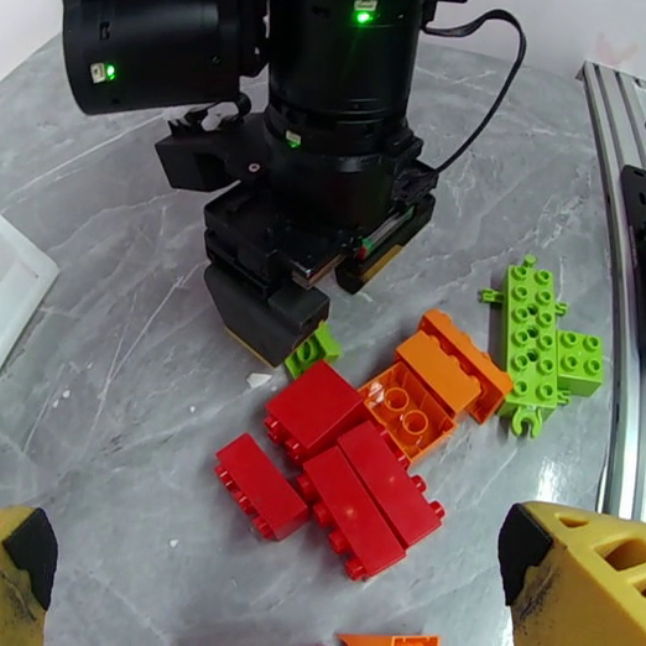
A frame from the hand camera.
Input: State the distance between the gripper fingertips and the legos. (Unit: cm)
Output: 14.2 cm
